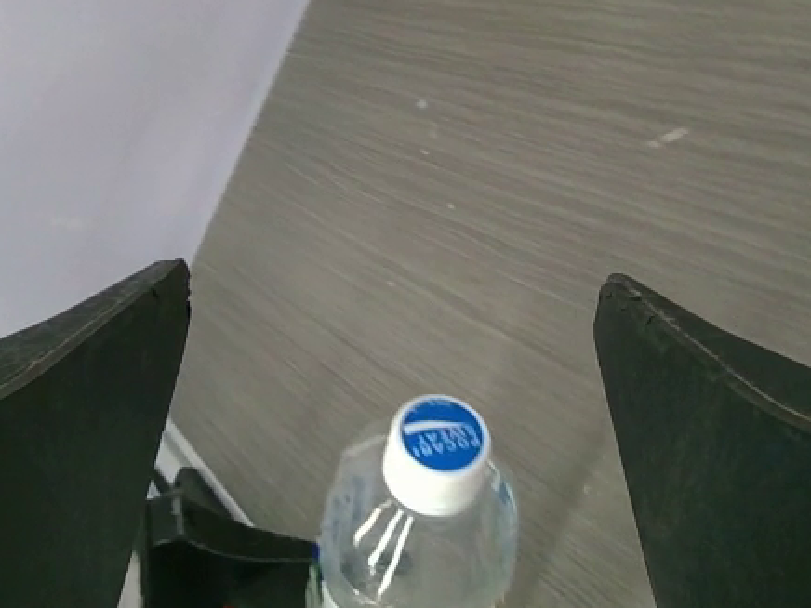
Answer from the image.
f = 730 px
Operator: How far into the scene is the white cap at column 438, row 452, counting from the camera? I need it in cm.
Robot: 21 cm
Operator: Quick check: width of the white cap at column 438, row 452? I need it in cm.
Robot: 3 cm
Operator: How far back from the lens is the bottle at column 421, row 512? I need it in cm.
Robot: 21 cm
